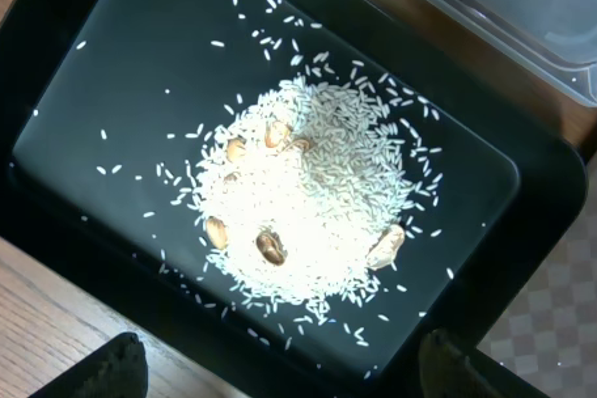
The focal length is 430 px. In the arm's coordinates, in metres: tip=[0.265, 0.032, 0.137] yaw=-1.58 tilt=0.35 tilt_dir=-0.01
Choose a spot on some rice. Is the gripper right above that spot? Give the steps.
Rice: at (303, 191)
Going straight down, the gripper lands at: (276, 239)
Offset right in the image: about 0.014 m
Offset up in the image: about 0.027 m
Image right, in the arm's axes = (cos(yaw), sin(yaw)) = (cos(-1.58), sin(-1.58)) = (-0.009, -1.000)
Image up, in the arm's axes = (-sin(yaw), cos(yaw)) = (1.000, -0.009)
Move = offset right * image right + offset up * image up = 0.014 * (-0.009, -1.000) + 0.027 * (1.000, -0.009) = (0.027, -0.014) m
Goal = tip + move = (0.265, 0.032) + (0.027, -0.014) = (0.292, 0.018) m
Distance to move = sqrt(0.027^2 + (-0.014)^2) = 0.030 m
Lined up (within 0.02 m)? 0.030 >= 0.02, so no
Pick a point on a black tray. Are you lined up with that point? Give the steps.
Black tray: at (54, 111)
Going straight down, the gripper lands at: (276, 239)
Offset right in the image: about -0.125 m
Offset up in the image: about 0.069 m
Image right, in the arm's axes = (cos(yaw), sin(yaw)) = (cos(-1.58), sin(-1.58)) = (-0.009, -1.000)
Image up, in the arm's axes = (-sin(yaw), cos(yaw)) = (1.000, -0.009)
Move = offset right * image right + offset up * image up = -0.125 * (-0.009, -1.000) + 0.069 * (1.000, -0.009) = (0.070, 0.124) m
Goal = tip + move = (0.265, 0.032) + (0.070, 0.124) = (0.335, 0.156) m
Distance to move = sqrt(0.070^2 + 0.124^2) = 0.142 m
Lined up (within 0.02 m)? 0.142 >= 0.02, so no
